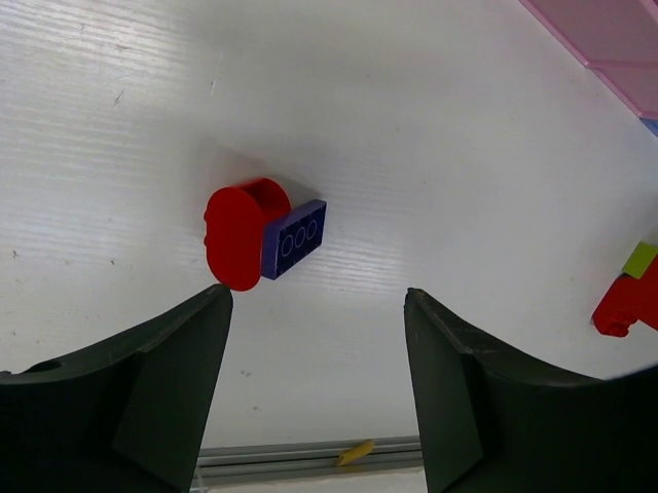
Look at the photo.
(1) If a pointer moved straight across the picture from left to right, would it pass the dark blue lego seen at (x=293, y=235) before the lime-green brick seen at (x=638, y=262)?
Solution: Yes
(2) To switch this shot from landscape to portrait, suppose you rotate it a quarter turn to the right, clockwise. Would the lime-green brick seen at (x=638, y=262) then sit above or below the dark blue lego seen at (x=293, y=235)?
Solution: Below
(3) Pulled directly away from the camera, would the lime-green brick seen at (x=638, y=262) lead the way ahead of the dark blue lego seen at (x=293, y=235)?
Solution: Yes
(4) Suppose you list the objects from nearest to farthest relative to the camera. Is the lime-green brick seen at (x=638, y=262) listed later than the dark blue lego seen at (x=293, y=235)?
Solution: Yes
